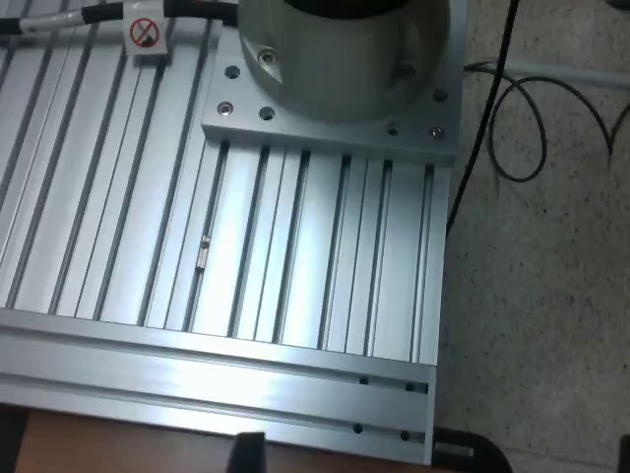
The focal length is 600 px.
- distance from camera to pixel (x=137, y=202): 42.7 cm.
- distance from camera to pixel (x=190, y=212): 42.2 cm.
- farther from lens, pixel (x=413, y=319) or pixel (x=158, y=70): Pixel (x=158, y=70).
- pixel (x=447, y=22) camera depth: 41.2 cm.
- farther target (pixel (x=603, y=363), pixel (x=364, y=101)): Pixel (x=603, y=363).
